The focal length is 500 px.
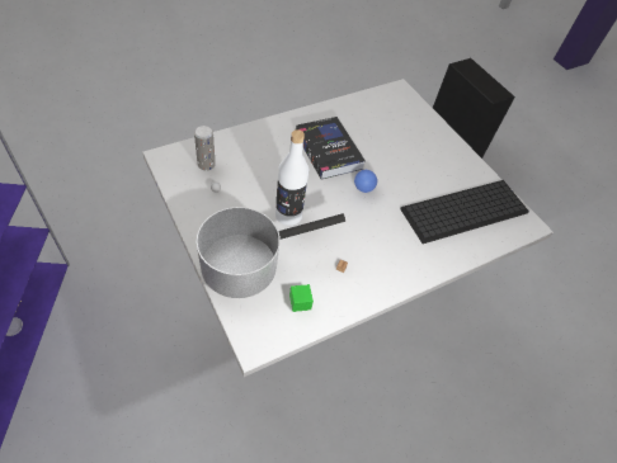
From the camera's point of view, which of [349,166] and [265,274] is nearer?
[265,274]

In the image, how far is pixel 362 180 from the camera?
142.7 cm

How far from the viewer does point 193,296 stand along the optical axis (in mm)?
2235

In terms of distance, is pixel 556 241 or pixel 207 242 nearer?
pixel 207 242

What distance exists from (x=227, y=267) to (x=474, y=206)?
2.403 feet

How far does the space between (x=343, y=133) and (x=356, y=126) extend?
10.1 cm

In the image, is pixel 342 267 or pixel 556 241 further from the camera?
pixel 556 241

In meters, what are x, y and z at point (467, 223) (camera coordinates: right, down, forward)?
(0.446, -0.022, 1.422)

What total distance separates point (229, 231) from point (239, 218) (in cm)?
5.6

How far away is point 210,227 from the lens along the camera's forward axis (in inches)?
49.13

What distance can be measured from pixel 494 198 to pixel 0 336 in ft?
5.688

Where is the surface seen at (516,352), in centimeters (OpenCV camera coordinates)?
(91.2, 53.0, 224.2)

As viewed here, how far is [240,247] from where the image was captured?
1.309 m

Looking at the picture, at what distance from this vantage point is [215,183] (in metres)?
1.401

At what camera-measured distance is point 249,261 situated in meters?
1.287

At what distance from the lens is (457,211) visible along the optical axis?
4.744ft

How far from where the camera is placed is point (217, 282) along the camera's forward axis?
1.179 metres
